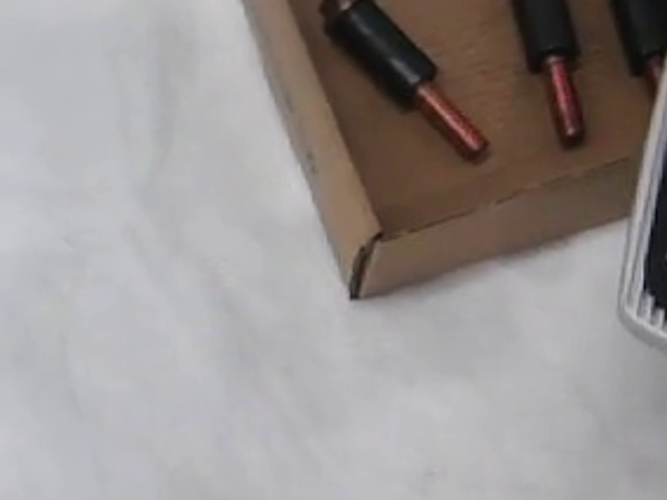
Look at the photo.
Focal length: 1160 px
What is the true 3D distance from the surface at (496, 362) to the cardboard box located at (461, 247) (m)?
roughly 0.041 m

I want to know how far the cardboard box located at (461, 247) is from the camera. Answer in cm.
roughly 34.8 cm

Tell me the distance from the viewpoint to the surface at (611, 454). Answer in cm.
roughly 35.2 cm

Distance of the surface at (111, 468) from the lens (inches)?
roughly 13.3 in

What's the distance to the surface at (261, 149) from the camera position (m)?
roughly 0.385 m

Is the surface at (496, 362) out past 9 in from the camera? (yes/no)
yes

